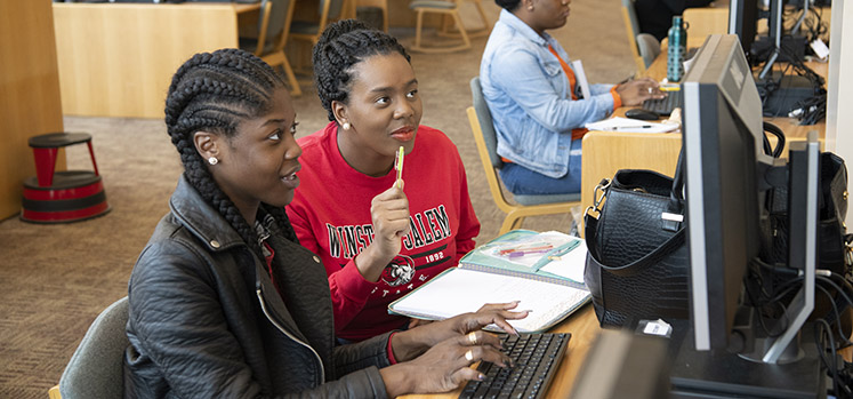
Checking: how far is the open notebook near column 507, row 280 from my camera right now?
263 cm
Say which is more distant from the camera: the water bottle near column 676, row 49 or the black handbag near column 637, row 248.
The water bottle
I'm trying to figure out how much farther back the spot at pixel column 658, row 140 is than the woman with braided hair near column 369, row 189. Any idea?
72 cm
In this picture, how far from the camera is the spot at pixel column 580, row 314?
251 cm
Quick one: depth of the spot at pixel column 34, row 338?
396 cm
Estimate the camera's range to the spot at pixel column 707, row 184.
182 cm
